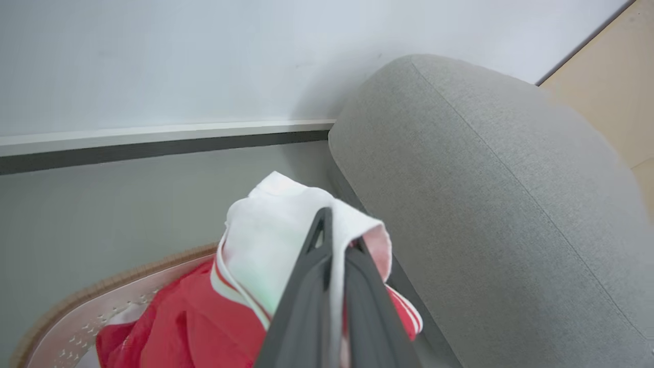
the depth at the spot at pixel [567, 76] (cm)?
107.2 cm
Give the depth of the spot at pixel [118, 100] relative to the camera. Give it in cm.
35.3 cm
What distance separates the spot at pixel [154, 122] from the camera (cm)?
41.3 cm
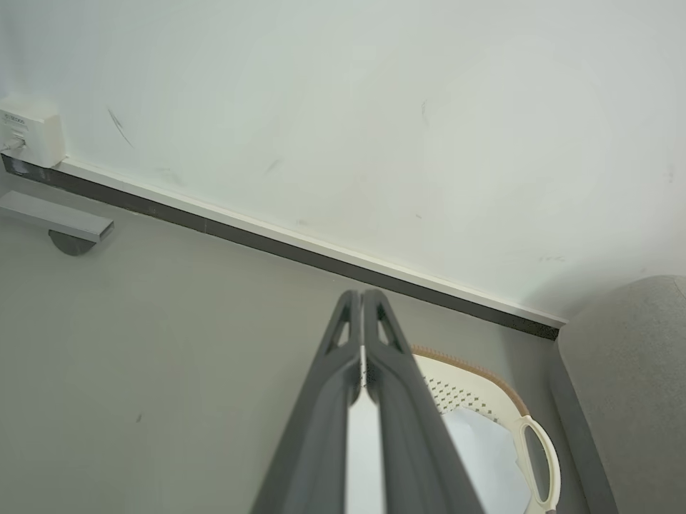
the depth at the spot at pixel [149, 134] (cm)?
61.7 cm
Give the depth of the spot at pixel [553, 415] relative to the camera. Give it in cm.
66.8 cm
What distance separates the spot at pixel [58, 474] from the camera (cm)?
38.3 cm
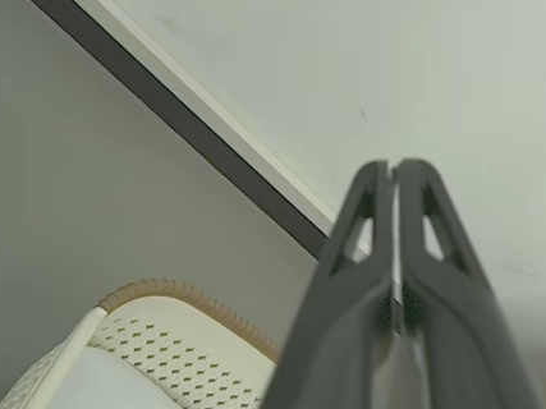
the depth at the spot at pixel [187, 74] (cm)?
69.9 cm
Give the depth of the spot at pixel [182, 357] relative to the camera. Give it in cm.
53.1 cm
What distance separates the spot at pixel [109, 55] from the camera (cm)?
70.7 cm
